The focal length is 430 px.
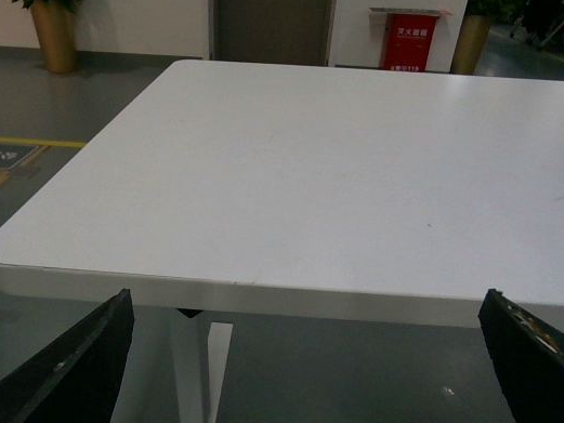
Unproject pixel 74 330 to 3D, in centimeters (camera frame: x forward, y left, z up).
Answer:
(8.0, 4.0, -2.3)

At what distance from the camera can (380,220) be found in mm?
340

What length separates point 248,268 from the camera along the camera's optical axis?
27.6cm

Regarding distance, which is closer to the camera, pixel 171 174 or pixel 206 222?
pixel 206 222

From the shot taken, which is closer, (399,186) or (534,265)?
(534,265)

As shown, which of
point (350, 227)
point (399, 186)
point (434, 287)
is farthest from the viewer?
point (399, 186)

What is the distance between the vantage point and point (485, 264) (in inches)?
11.70

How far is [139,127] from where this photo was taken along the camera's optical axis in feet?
1.615

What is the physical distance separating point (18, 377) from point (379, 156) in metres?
0.416

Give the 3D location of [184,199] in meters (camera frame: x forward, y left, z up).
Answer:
(0.350, 0.079, 0.010)

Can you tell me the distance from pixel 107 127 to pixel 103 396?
454mm

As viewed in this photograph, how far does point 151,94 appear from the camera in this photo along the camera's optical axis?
1.999ft

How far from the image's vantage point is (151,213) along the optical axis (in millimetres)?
328

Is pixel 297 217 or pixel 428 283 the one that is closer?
pixel 428 283

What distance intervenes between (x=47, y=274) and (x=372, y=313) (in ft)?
0.674

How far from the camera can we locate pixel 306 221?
1.087ft

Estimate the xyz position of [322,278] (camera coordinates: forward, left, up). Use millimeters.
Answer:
(271, -25, -42)

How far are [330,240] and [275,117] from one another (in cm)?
27.5

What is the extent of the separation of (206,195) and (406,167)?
0.658 ft

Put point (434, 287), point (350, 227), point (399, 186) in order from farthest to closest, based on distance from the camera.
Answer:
point (399, 186), point (350, 227), point (434, 287)

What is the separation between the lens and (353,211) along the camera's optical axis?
34.9 cm

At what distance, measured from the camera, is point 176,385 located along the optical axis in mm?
623

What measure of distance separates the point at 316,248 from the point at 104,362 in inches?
8.84
